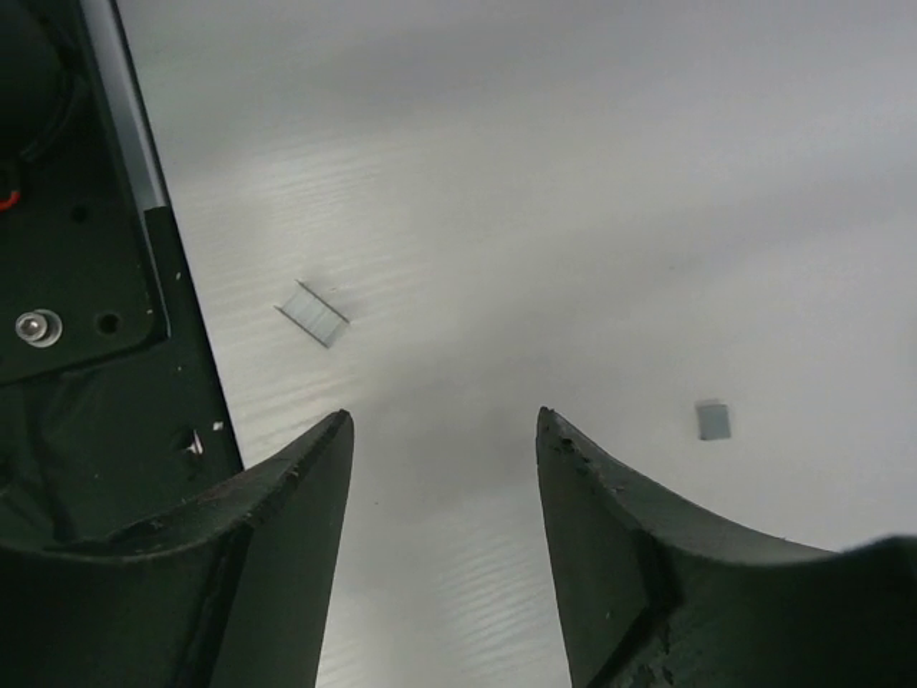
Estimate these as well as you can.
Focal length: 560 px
From the lens, the small staple strips seen at (313,314) is about 20.8 centimeters away.
Compared with the fingertips, the small staple strips seen at (313,314) sits off to the side by 5.0 centimeters to the left.
